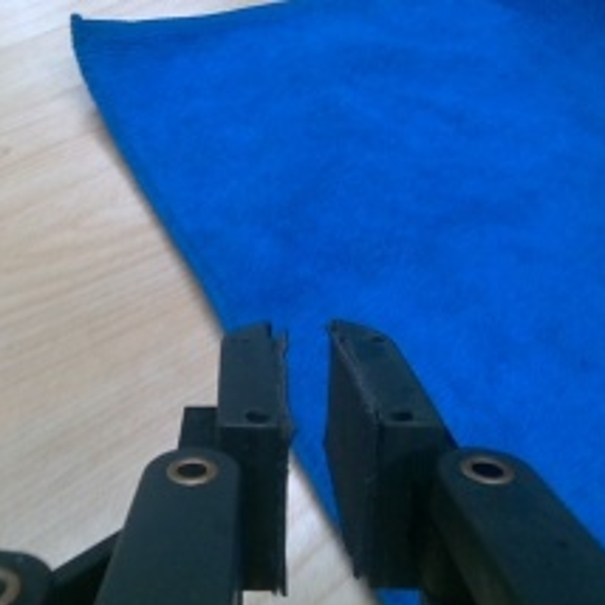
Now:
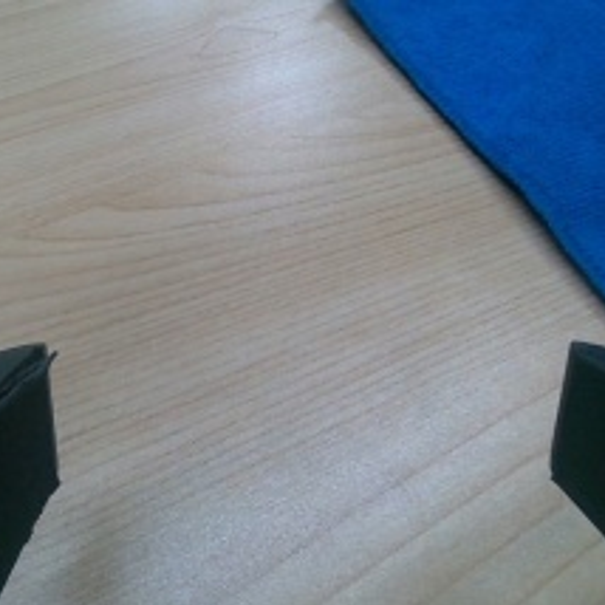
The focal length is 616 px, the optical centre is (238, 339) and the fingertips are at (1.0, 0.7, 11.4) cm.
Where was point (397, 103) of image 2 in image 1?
[116, 208]
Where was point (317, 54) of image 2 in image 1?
[45, 167]
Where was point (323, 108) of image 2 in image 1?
[46, 223]
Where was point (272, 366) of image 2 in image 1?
out of view
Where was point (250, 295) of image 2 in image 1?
out of view
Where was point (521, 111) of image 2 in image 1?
[222, 206]
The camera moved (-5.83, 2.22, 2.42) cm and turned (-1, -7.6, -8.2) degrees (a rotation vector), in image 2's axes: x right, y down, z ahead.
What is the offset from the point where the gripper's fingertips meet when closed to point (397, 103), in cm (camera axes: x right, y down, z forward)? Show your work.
Same point in image 1: (116, 208)
Lens distortion: small
Without the rotation = (116, 208) rotated by (1, 7.6, 8.2) degrees = (219, 189)
Shift in x = 219 - 397 = -178 px
Pixels from centre = 219 - 238 = -19 px
Depth = (focal length * move right - pixels from centre * move ahead) / shift = (616 * (-5.83) - (-19) * 2.42) / (-178) = (-3591.28 - (-45.98)) / (-178) = -3545.3 / (-178) = 19.9 cm
Right of the camera = (x - centre x) * depth / focal length = (397 - 238) * 19.9 / 616 = 5.1 cm
Down from the camera = (y - centre y) * depth / focal length = (103 - 339) * 19.9 / 616 = -7.6 cm
From the fingertips = (right, down, depth) - fingertips = (5.1, -7.6, 19.9) - (1.0, 0.7, 11.4) = (4.1, -8.3, 8.5) cm
Between the fingers? no
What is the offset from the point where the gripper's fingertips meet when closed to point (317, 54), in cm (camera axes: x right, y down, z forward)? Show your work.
Same point in image 1: (45, 167)
Lens distortion: small
Without the rotation = (45, 167) rotated by (1, 7.6, 8.2) degrees = (157, 141)
Shift in x = 157 - 317 = -160 px
Pixels from centre = 157 - 238 = -81 px
Depth = (focal length * move right - pixels from centre * move ahead) / shift = (616 * (-5.83) - (-81) * 2.42) / (-160) = (-3591.28 - (-196.02)) / (-160) = -3395.26 / (-160) = 21.2 cm
Right of the camera = (x - centre x) * depth / focal length = (317 - 238) * 21.2 / 616 = 2.7 cm
Down from the camera = (y - centre y) * depth / focal length = (54 - 339) * 21.2 / 616 = -9.8 cm
From the fingertips = (right, down, depth) - fingertips = (2.7, -9.8, 21.2) - (1.0, 0.7, 11.4) = (1.7, -10.5, 9.8) cm
Between the fingers? no
